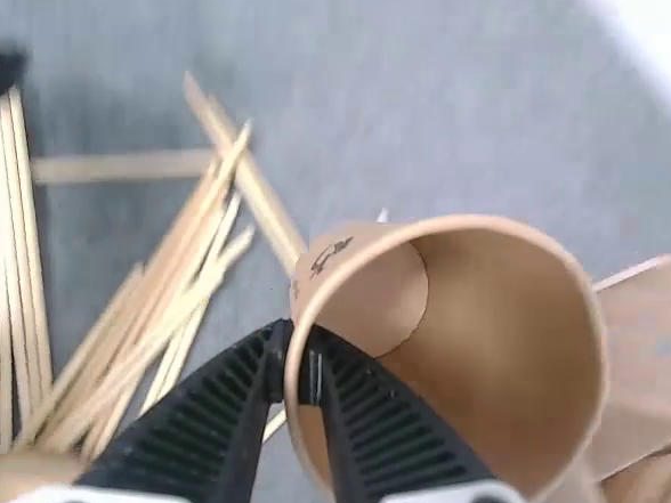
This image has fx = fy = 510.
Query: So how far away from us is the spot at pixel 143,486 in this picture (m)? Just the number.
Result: 0.08
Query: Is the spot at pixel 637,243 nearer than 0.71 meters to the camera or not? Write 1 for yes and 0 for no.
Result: 1
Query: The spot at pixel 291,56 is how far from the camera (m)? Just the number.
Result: 0.35
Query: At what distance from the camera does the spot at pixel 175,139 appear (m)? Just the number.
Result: 0.32
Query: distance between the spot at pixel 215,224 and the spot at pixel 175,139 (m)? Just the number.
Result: 0.06
